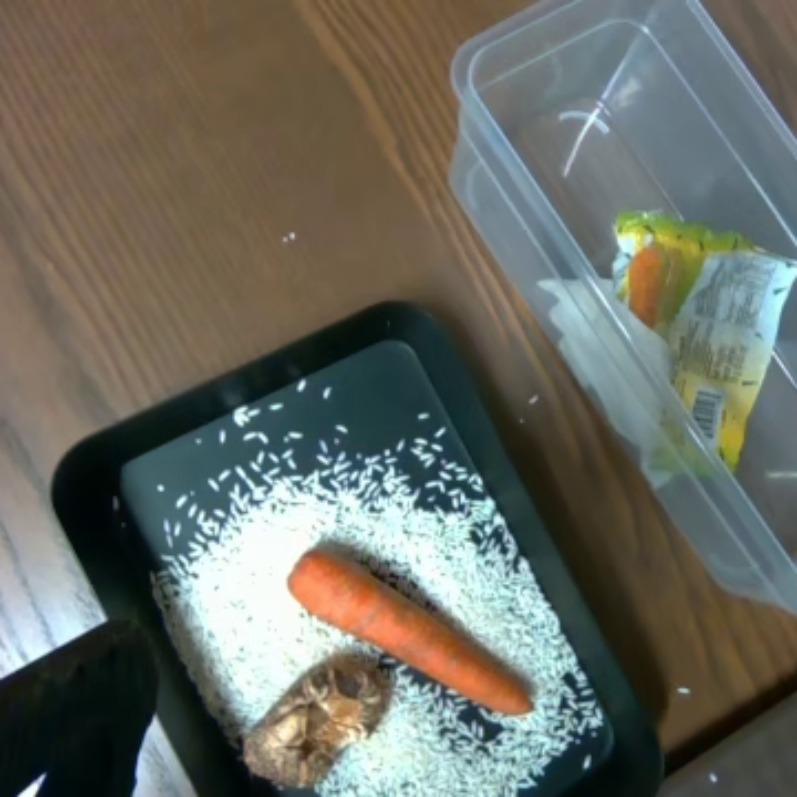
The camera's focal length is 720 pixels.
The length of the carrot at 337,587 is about 12.9 cm.
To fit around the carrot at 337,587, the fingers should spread 2.6 cm.
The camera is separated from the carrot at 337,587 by 33.2 cm.
